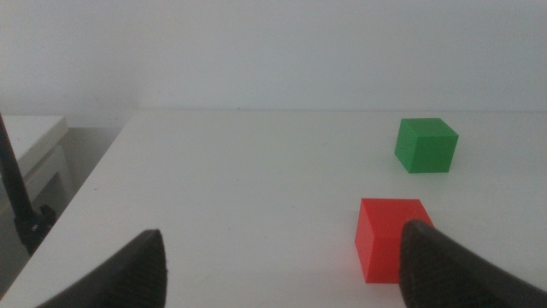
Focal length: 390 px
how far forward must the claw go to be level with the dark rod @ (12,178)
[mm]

303 mm in the pointing direction.

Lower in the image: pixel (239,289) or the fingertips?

In the image, pixel (239,289) appears lower than the fingertips.

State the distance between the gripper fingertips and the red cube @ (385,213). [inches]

About 8.9 in.

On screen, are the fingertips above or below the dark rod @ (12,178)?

The fingertips appear below the dark rod @ (12,178) in the shot.

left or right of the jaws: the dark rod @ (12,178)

Should be left.

